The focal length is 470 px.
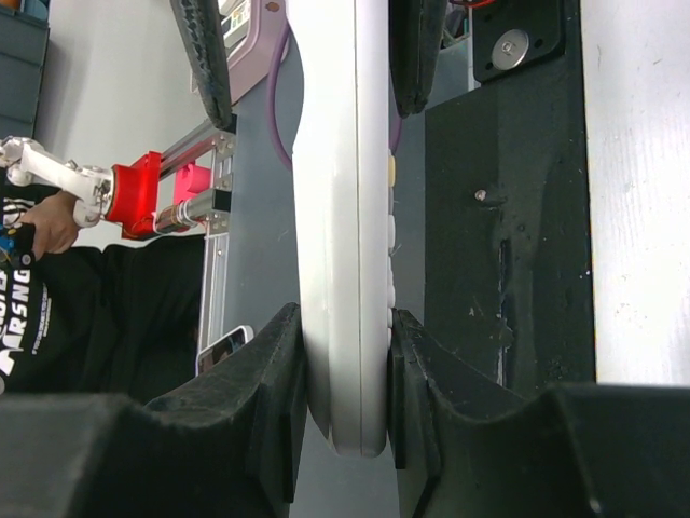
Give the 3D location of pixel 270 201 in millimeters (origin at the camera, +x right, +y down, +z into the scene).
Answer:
(-96, -75, 608)

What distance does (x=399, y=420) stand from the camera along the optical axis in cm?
11.1

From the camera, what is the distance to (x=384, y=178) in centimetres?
9.9

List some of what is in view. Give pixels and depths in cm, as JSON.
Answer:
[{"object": "remote", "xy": [344, 216], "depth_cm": 9.9}]

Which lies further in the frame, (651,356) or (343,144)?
(651,356)

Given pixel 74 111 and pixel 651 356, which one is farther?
pixel 74 111

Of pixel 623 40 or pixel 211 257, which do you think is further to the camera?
pixel 211 257

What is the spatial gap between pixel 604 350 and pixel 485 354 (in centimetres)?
8.1

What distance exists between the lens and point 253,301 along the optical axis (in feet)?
2.005

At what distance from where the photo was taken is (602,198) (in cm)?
28.4

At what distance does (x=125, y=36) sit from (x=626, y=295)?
8.515 ft

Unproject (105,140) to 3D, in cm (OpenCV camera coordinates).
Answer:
(-111.7, -55.1, 219.2)

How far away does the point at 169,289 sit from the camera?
3.591 ft

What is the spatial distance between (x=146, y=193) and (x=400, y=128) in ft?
2.149

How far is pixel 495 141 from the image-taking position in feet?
1.138

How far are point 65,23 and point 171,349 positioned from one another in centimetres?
186.1

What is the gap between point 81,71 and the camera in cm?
215.7

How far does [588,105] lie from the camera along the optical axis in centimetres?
29.7
